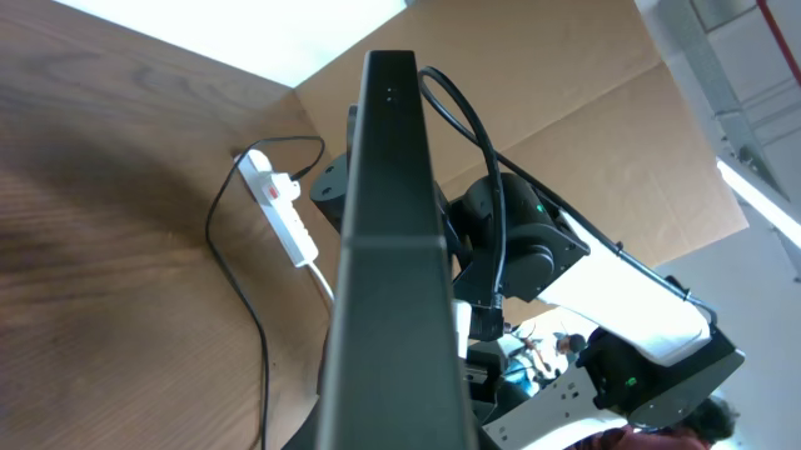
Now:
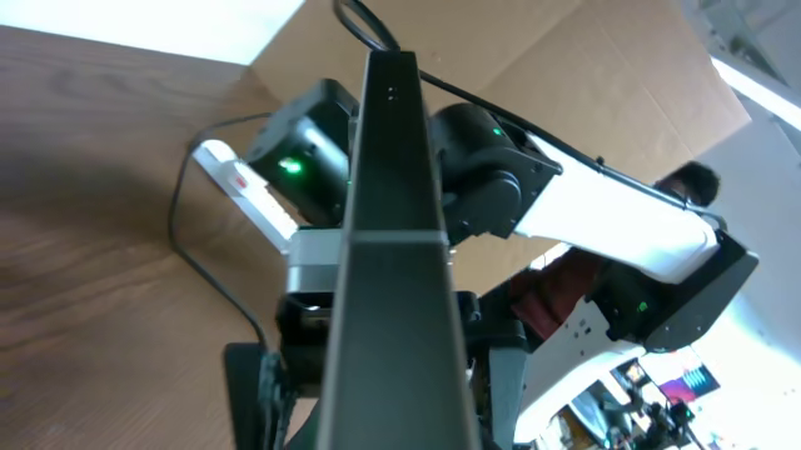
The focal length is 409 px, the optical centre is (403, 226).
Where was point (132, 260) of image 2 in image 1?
[168, 244]
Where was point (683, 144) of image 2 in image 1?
[684, 236]
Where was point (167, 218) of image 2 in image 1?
[203, 212]
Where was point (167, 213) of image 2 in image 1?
[203, 207]
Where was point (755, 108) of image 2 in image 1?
[756, 215]
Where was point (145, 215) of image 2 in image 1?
[185, 206]
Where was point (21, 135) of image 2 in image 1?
[101, 115]
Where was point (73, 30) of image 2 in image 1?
[157, 33]
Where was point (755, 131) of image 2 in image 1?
[753, 238]
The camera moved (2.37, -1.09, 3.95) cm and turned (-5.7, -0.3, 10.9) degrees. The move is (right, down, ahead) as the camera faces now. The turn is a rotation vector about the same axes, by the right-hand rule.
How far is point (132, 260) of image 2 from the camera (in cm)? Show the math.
In image 1: (168, 244)
Lens distortion: small
Corrected for the turn = (168, 244) rotated by (5.7, 0.3, -10.9) degrees = (176, 247)
Shift in x = 176 - 132 = 44 px
Pixels from centre = 176 - 403 = -227 px
Depth = (focal length * move right - pixels from centre * move ahead) / shift = (409 * 2.37 - (-227) * 3.95) / 44 = (969.33 - (-896.65)) / 44 = 1865.98 / 44 = 42.4 cm
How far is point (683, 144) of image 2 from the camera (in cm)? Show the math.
In image 1: (684, 236)
Lens distortion: small
Corrected for the turn = (684, 236) rotated by (5.7, 0.3, -10.9) degrees = (683, 141)
Shift in y = 141 - 144 = -3 px, too small to triangulate
Depth by eye ~ 86.4 cm
